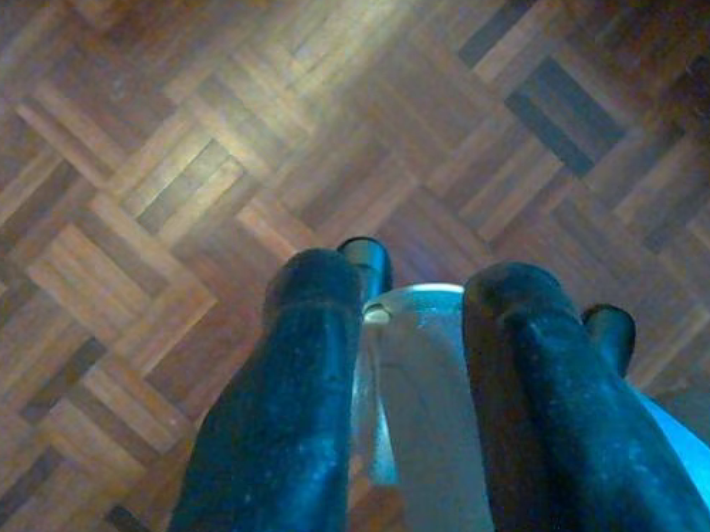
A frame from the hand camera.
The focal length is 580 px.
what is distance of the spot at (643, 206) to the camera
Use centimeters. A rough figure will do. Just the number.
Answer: 64
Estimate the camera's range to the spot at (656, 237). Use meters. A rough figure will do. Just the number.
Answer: 0.64
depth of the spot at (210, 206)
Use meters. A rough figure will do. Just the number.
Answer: 0.63
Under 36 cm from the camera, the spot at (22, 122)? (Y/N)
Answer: N
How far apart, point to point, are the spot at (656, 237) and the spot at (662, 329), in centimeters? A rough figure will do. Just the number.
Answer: 11
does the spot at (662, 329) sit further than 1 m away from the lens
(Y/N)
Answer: N
